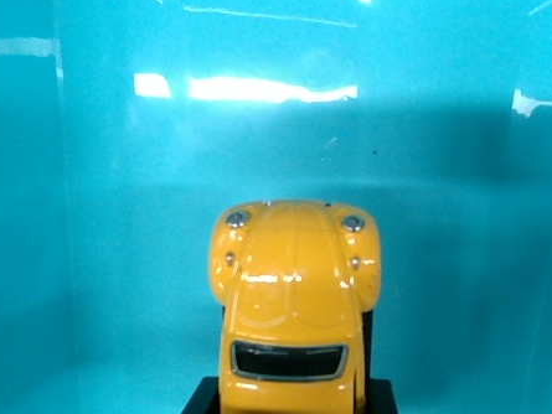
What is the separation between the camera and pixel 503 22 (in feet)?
0.624

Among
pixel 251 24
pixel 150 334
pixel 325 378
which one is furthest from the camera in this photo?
pixel 150 334

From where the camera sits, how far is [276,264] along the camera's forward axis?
0.418ft

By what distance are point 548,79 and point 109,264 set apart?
0.210 m

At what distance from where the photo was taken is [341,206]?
0.468ft

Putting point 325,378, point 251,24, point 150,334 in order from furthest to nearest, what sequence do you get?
point 150,334, point 251,24, point 325,378

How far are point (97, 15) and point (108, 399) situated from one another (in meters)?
0.178

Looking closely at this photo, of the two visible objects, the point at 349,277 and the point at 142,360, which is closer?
the point at 349,277

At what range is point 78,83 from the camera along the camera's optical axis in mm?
216

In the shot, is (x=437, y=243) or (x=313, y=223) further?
(x=437, y=243)

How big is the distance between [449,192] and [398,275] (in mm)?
44

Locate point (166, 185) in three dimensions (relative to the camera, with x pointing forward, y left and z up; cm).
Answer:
(22.0, 4.8, 0.9)

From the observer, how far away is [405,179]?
20.7 cm

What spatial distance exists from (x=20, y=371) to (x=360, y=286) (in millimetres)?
153

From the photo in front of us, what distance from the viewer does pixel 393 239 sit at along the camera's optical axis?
8.35 inches

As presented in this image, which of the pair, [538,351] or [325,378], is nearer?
[325,378]

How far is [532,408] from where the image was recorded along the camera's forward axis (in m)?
0.216

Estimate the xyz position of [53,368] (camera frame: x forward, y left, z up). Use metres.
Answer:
(0.223, 0.100, -0.074)

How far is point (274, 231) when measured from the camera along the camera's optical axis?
132 mm

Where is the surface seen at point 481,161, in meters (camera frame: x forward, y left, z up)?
(0.202, -0.089, 0.020)

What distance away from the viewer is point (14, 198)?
194mm

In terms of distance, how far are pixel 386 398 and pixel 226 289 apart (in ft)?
0.191

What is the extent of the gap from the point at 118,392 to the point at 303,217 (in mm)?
162
